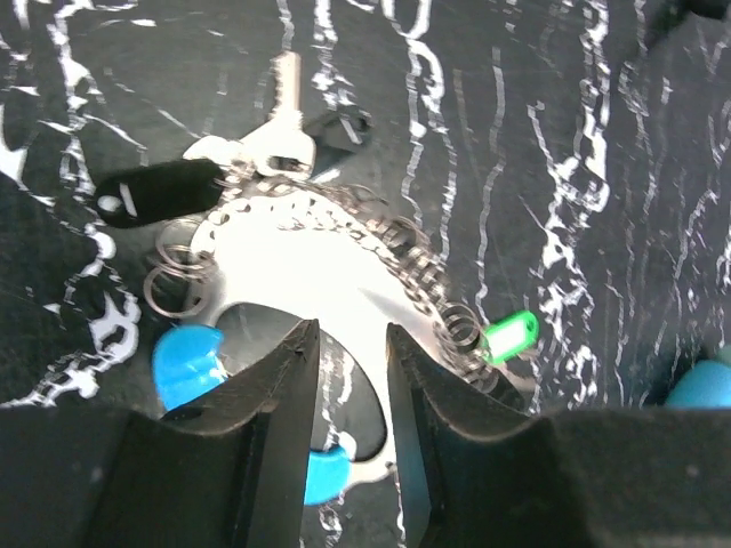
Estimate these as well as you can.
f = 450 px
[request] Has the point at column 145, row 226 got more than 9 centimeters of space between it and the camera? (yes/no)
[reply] Yes.
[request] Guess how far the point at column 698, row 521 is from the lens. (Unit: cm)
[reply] 3
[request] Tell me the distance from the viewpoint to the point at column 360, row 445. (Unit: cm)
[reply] 23
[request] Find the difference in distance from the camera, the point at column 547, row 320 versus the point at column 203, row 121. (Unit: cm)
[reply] 11
